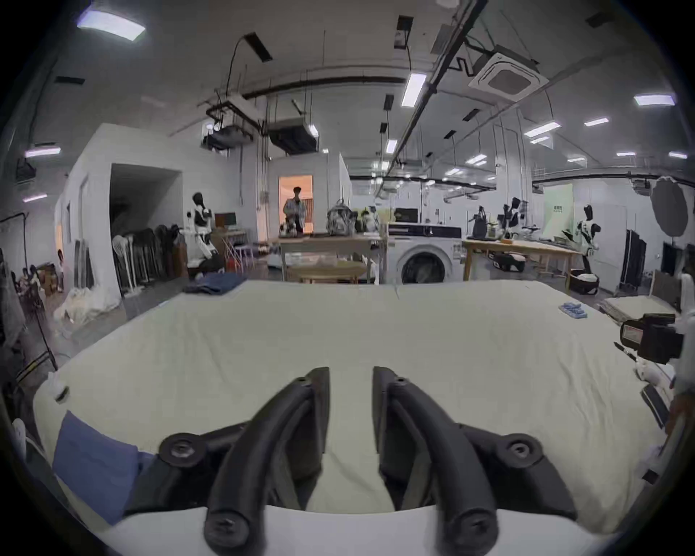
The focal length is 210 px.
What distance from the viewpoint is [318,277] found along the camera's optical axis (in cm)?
164.9

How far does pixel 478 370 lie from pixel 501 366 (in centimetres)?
6.9

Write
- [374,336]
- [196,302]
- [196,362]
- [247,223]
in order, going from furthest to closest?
[247,223] → [196,302] → [374,336] → [196,362]

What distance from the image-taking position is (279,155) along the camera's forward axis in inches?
228.51

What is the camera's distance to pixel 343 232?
1.659 meters

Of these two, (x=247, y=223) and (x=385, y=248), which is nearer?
(x=385, y=248)

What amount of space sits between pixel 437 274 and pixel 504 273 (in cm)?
322.8

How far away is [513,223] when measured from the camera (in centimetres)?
326.5

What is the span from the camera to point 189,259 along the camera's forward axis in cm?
380.4

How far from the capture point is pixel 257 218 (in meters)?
5.546

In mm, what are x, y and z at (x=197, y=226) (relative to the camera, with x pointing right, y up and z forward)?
(-2615, 913, 2890)

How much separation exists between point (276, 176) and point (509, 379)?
7.054 metres

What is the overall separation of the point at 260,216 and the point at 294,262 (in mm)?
4422

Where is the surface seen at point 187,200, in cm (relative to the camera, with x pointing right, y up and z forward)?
(-370.1, 179.8, 359.7)

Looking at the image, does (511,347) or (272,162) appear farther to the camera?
(272,162)

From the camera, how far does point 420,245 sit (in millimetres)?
1420

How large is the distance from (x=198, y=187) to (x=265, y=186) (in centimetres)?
225.1

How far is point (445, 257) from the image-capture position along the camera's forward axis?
4.733 ft

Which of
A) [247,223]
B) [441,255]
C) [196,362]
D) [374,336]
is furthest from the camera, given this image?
[247,223]

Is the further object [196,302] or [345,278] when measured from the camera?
[345,278]

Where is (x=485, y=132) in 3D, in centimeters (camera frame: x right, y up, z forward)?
(476.1, 505.5, 489.3)

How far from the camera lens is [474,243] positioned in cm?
142.0

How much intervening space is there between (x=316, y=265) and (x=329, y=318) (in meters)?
1.422
